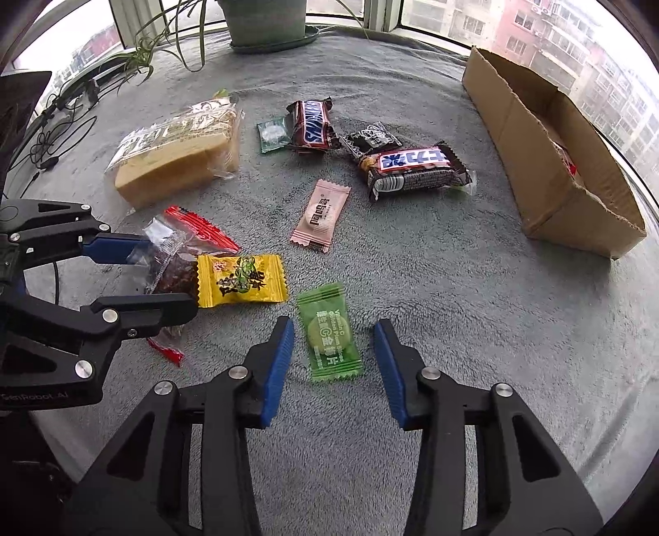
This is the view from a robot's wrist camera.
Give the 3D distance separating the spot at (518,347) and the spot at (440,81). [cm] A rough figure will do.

31 cm.

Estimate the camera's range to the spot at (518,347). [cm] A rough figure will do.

12 cm.

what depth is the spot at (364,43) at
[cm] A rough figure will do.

30 cm.

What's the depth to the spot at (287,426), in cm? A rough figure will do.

10 cm.

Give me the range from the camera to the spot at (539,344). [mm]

115 mm.

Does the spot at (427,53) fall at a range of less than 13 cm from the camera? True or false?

False.

